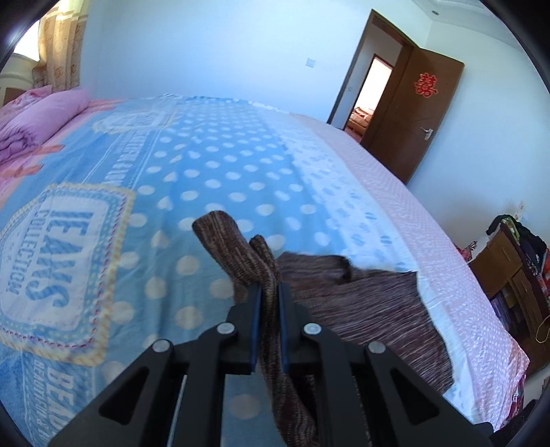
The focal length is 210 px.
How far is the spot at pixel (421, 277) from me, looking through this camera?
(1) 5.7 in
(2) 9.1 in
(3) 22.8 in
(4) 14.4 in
(4) 14.4 in
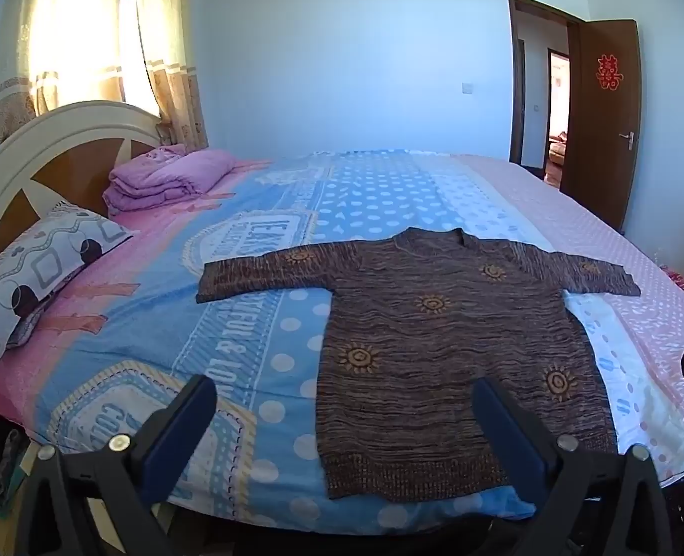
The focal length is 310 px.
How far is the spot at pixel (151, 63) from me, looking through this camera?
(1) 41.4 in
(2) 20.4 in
(1) 41.4 in
